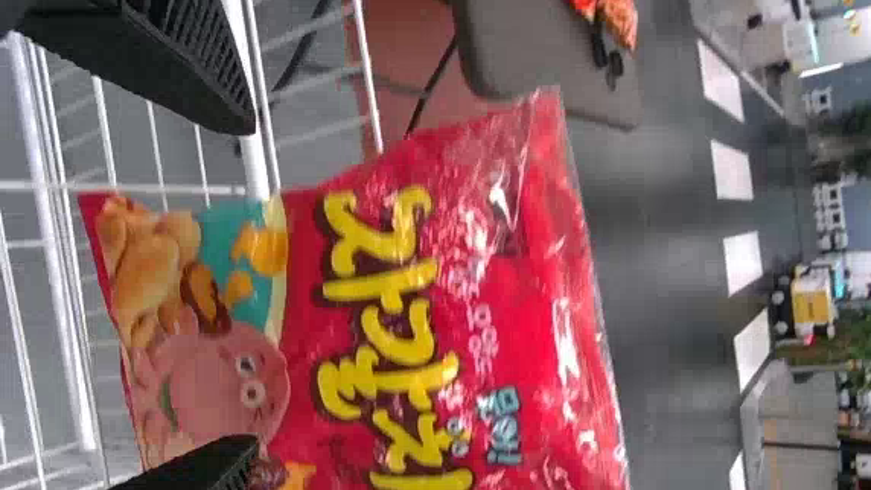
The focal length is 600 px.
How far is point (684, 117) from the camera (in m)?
4.638
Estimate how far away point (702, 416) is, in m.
4.404
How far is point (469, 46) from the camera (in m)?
0.897
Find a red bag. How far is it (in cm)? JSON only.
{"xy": [393, 320], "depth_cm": 22.7}
